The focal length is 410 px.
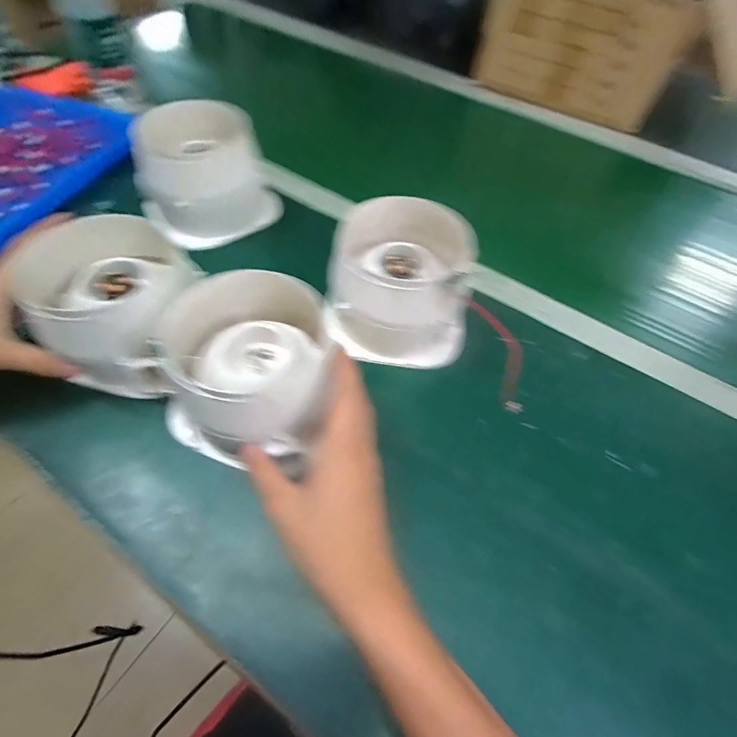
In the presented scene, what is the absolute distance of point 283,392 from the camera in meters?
0.305

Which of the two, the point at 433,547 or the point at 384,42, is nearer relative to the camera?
the point at 433,547

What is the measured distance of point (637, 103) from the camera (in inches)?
25.61

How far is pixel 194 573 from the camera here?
290 mm

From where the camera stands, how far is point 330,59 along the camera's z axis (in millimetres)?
810

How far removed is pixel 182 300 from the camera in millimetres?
306

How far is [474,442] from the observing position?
1.172ft

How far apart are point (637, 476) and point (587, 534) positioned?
70 millimetres

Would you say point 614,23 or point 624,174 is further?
point 624,174

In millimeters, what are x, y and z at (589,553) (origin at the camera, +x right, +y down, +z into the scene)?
(170, 142, 319)

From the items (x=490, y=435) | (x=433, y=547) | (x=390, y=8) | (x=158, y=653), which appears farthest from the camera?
(x=158, y=653)

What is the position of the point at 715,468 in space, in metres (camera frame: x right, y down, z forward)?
(0.295, 0.085, 0.353)

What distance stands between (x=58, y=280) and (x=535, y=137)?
71.5 cm

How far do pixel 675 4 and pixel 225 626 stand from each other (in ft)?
2.853

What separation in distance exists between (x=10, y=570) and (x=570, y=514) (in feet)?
3.968

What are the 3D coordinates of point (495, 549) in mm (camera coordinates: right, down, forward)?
(98, 139, 319)

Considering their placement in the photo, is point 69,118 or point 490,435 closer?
point 490,435

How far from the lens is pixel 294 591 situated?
0.930 ft

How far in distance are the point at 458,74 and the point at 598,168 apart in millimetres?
317

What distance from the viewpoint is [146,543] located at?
0.300 meters

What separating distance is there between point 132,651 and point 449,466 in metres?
0.900

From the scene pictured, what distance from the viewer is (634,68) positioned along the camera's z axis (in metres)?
0.624

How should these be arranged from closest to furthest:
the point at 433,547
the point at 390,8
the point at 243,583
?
the point at 243,583
the point at 433,547
the point at 390,8
